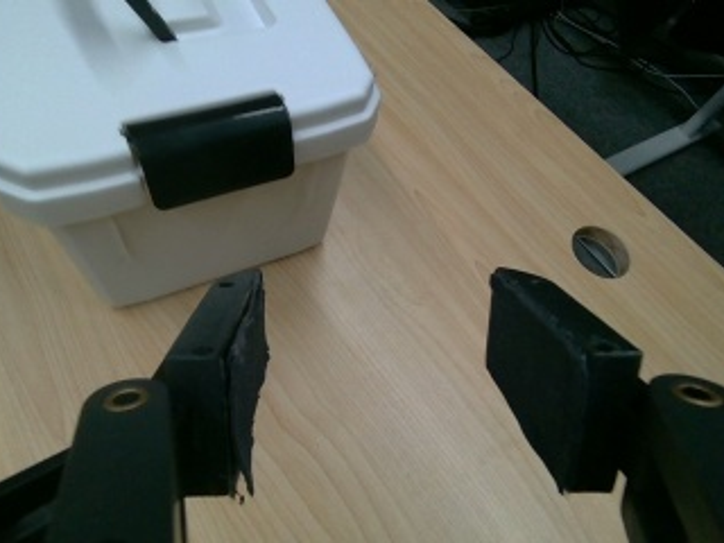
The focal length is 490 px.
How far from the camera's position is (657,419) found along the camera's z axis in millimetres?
65

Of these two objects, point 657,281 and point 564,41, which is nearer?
point 657,281

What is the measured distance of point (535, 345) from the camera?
8.4 centimetres

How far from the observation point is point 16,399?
0.27 metres

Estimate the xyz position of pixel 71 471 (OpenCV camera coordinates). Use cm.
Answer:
(-3.2, 2.2, 5.1)

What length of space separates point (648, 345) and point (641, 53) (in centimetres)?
163.8

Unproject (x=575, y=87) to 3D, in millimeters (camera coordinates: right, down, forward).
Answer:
(672, -583, 1582)

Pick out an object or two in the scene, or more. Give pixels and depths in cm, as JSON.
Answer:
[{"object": "black latch", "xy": [209, 148], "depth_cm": 20.5}]

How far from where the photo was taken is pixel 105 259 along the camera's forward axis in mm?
250

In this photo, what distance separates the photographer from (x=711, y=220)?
1410 mm

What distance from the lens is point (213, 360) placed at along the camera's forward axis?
69 mm

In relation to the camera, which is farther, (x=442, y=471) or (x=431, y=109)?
(x=431, y=109)

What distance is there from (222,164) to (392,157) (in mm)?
219

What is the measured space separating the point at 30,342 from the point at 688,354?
0.44 meters

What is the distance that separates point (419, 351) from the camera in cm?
32.8

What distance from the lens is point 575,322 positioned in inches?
3.13

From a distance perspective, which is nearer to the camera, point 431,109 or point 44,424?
point 44,424

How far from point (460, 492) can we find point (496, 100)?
34.8cm
